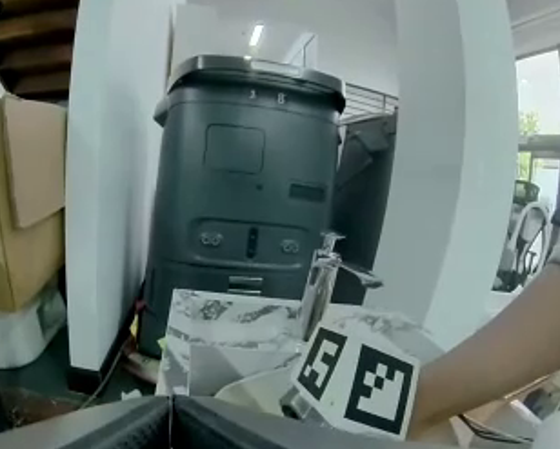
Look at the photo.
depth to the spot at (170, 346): 0.276 m
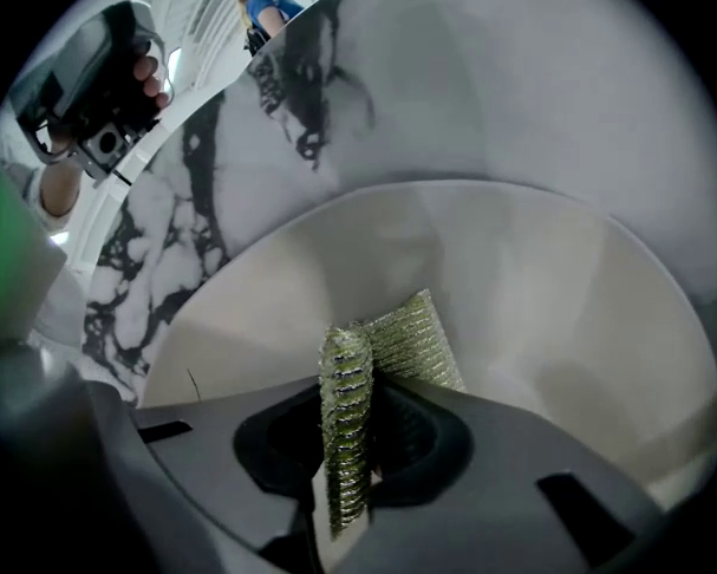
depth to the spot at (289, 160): 0.103 m
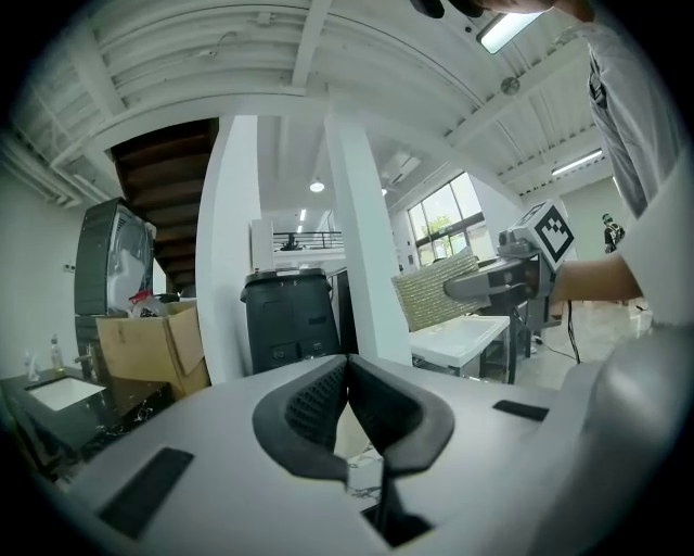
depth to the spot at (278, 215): 5.116 m
